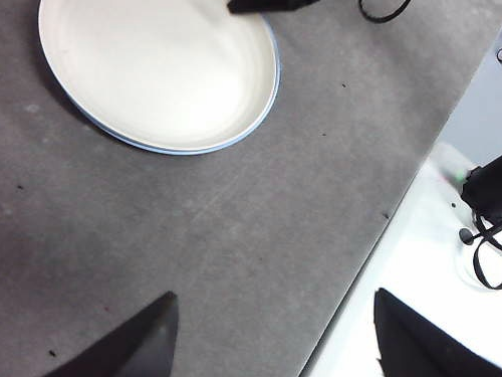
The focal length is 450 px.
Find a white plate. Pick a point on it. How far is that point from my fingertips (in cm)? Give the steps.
Where the fingertips would meet: pixel (281, 303), depth: about 12.3 cm
White plate: pixel (149, 47), depth: about 42.7 cm
Forward = object depth - fingertip depth = 42.7 - 12.3 = 30.4 cm
Right of the fingertips: about -12.1 cm
Down from the fingertips: about -16.6 cm
Distance = sqrt(forward^2 + right^2 + down^2) = sqrt(30.4^2 + (-12.1)^2 + (-16.6)^2) = 36.7 cm
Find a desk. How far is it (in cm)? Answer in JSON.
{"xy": [250, 213], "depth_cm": 40.6}
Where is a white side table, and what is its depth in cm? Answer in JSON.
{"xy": [404, 263], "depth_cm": 45.2}
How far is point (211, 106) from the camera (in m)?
0.430
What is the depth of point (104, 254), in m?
0.339
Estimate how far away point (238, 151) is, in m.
0.429
